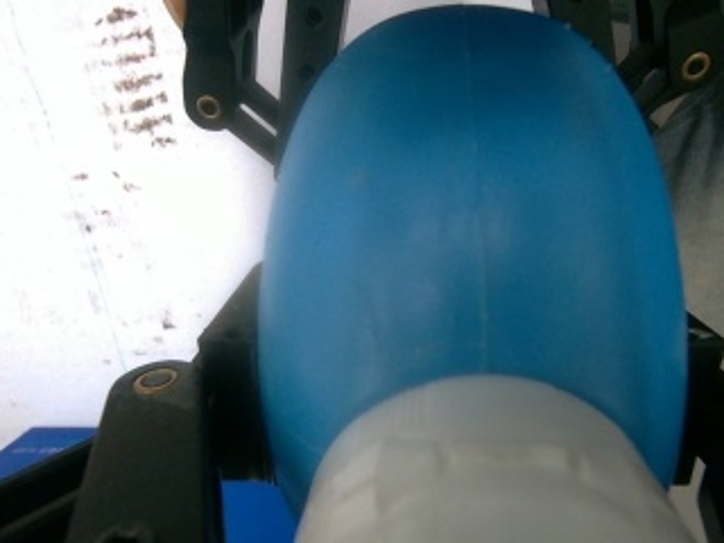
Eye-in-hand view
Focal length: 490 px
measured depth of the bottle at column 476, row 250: 0.06 meters
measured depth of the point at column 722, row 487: 0.07 meters
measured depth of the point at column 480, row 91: 0.07 meters
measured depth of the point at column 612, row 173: 0.06 meters
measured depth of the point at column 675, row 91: 0.09 meters
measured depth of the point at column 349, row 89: 0.07 meters
